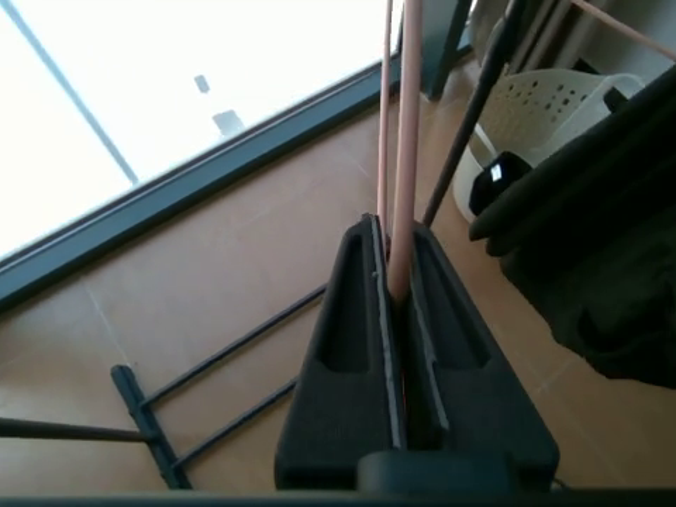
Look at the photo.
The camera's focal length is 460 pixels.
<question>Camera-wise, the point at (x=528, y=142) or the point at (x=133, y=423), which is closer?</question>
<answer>In the comparison between the point at (x=528, y=142) and the point at (x=133, y=423), the closer to the camera is the point at (x=133, y=423).</answer>
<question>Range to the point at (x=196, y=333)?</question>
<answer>The camera's distance to the point at (x=196, y=333) comes out to 1.2 m.</answer>
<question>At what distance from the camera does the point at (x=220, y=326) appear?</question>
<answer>The camera depth at the point at (x=220, y=326) is 1.2 m.</answer>
